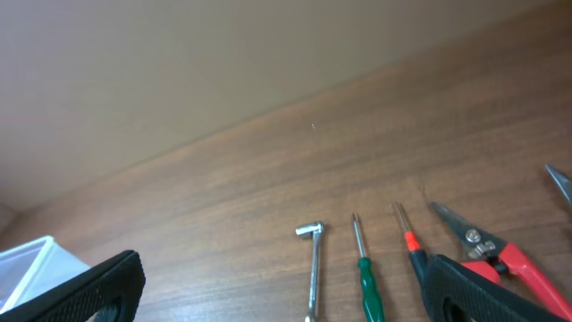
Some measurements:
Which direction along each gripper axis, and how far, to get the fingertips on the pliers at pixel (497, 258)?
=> 0.193 m right, 0.119 m down, 0.129 m forward
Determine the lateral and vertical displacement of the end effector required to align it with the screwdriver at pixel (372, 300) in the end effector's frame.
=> 0.084 m right, 0.164 m down
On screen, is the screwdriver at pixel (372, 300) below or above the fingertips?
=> Below
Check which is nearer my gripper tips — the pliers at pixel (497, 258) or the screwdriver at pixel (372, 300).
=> The screwdriver
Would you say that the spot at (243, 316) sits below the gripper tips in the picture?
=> Yes
